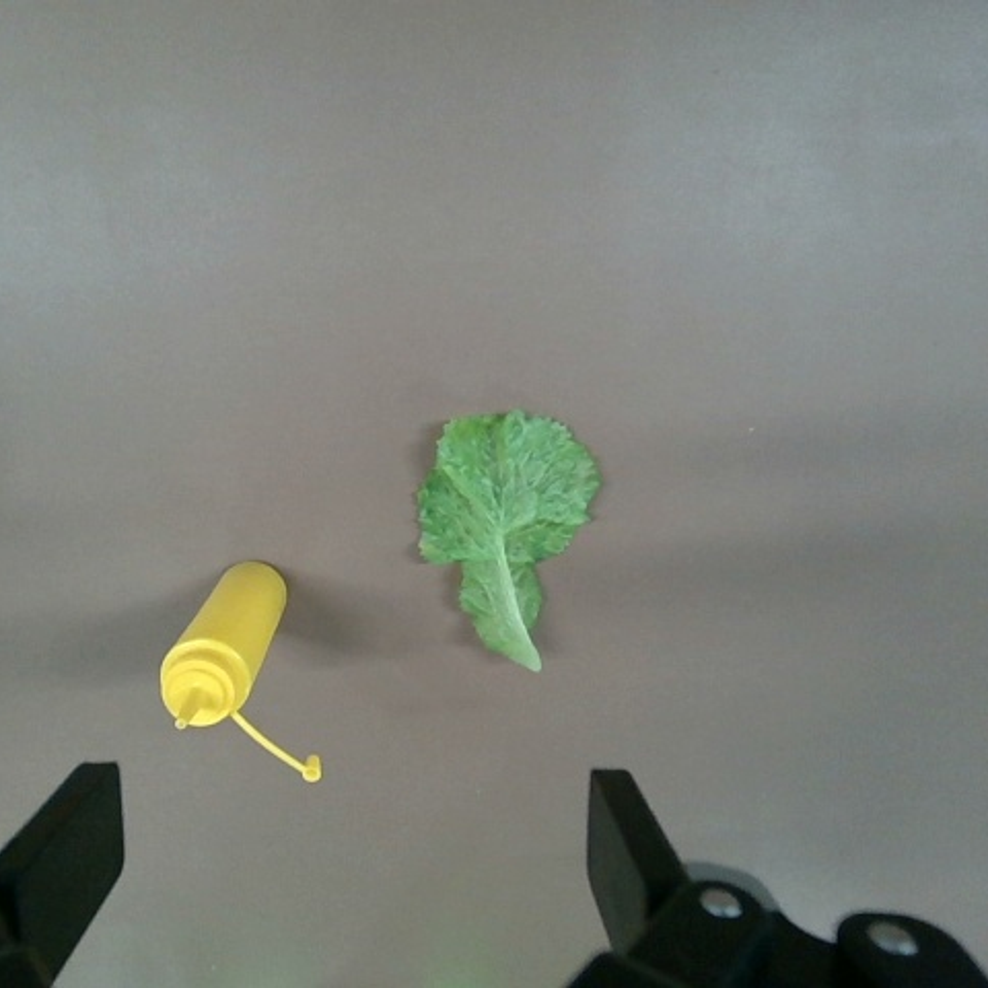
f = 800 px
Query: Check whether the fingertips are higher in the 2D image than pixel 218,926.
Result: Yes.
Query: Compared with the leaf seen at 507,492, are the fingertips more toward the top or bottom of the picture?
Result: Bottom.
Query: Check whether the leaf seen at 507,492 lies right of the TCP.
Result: Yes.
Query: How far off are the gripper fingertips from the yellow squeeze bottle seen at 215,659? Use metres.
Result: 0.263 metres.
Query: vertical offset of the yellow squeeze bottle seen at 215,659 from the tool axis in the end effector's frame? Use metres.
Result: Down by 0.052 metres.
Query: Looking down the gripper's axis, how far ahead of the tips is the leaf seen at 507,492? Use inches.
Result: 14.0 inches.
